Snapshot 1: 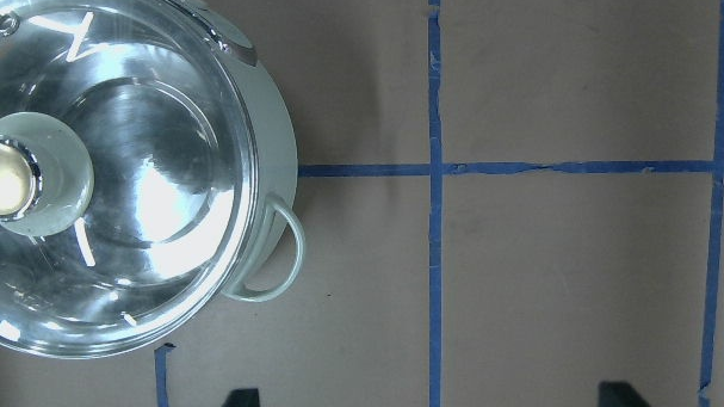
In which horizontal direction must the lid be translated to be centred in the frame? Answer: right
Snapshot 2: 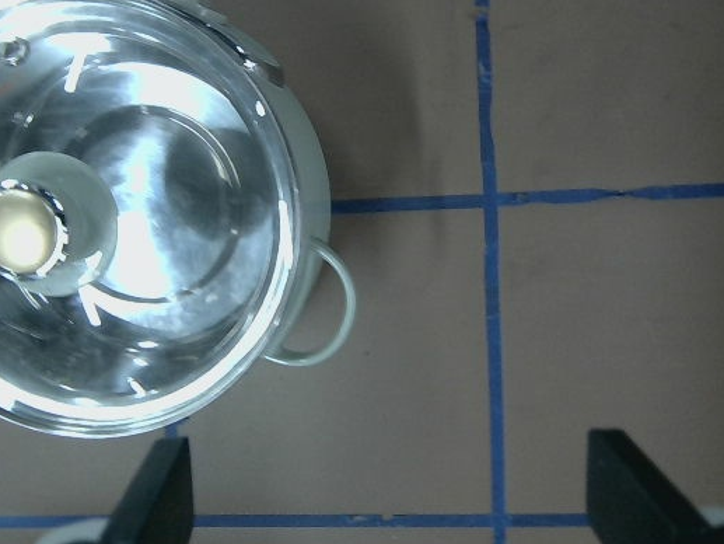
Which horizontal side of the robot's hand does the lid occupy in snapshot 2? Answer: left
